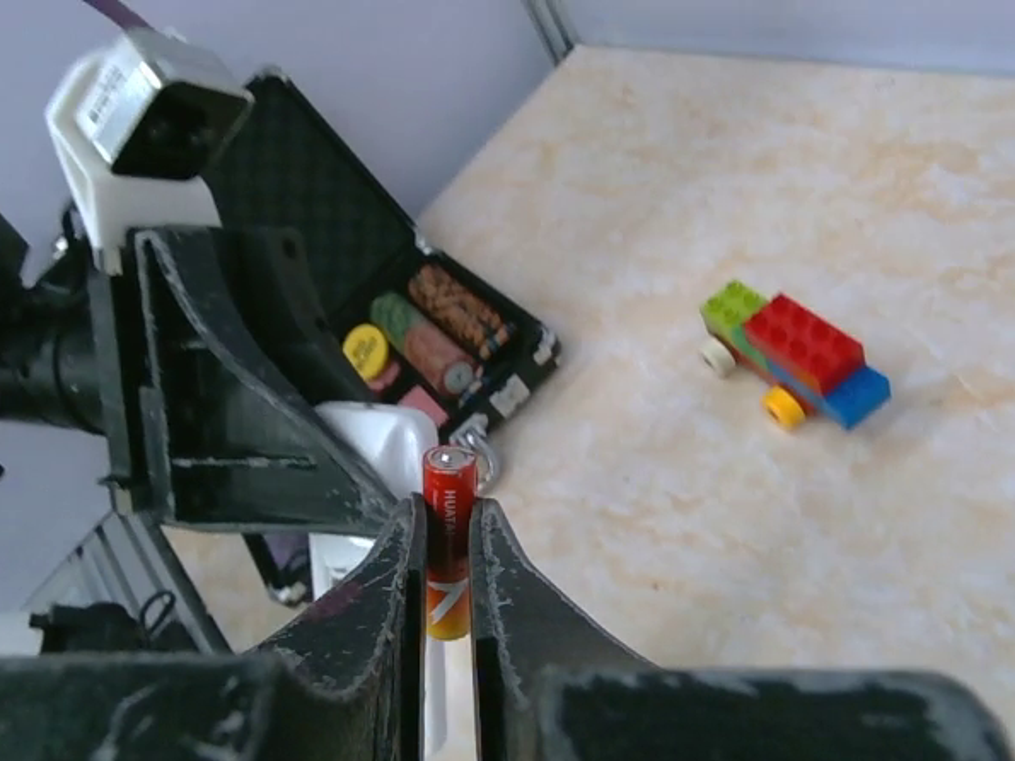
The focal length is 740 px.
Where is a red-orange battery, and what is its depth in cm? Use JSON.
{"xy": [449, 461], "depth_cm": 14.0}
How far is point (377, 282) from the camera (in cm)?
70.9
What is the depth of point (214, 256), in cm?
24.3
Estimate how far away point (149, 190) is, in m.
0.250
